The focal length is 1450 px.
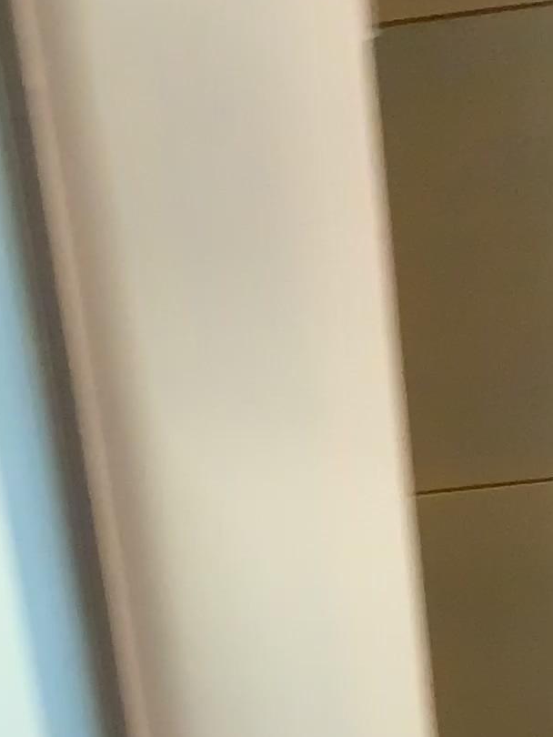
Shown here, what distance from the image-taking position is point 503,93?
1.59 meters

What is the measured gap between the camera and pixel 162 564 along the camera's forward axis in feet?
4.05

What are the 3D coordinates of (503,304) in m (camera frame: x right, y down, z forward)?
(0.25, -0.07, 1.61)

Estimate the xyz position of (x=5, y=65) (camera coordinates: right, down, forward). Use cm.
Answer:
(-21, -23, 116)

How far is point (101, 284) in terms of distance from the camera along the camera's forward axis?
46.8 inches

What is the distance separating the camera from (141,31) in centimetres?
115

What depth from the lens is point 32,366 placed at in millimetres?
1187

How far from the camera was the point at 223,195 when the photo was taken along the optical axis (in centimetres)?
117

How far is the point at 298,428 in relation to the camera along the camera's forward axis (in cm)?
121

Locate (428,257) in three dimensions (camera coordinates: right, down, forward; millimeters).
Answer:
(161, -117, 1557)

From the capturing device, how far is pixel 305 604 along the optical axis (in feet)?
4.08

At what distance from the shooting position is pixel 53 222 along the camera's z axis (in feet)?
3.89
